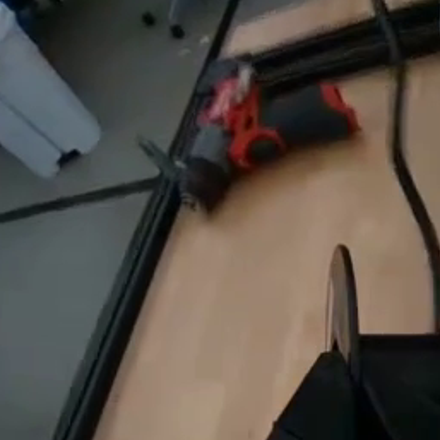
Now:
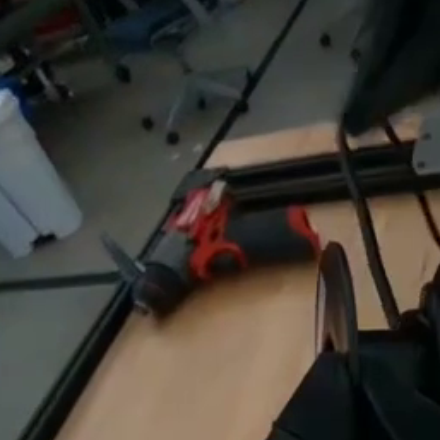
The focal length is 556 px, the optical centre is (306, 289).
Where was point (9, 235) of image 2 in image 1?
[33, 157]
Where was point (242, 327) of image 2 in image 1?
[289, 210]
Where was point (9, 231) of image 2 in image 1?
[32, 153]
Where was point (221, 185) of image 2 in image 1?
[248, 72]
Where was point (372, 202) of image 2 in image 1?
[407, 67]
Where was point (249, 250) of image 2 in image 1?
[285, 134]
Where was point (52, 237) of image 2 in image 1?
[75, 153]
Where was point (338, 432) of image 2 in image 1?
on the gripper
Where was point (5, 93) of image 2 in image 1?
out of view
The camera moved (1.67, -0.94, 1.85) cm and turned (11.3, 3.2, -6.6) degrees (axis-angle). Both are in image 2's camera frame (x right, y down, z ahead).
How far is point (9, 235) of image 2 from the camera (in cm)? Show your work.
Same point in image 1: (33, 157)
Lens distortion: small
Without the rotation = (33, 157) rotated by (-11.3, -3.2, 6.6) degrees = (14, 235)
Shift in x = 14 − 9 = 5 px, too small to triangulate
Depth ≈ 252.2 cm
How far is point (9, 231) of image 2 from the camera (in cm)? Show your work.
Same point in image 1: (32, 153)
Lens distortion: small
Without the rotation = (32, 153) rotated by (-11.3, -3.2, 6.6) degrees = (14, 231)
Shift in x = 14 − 9 = 5 px, too small to triangulate
Depth ≈ 251.6 cm
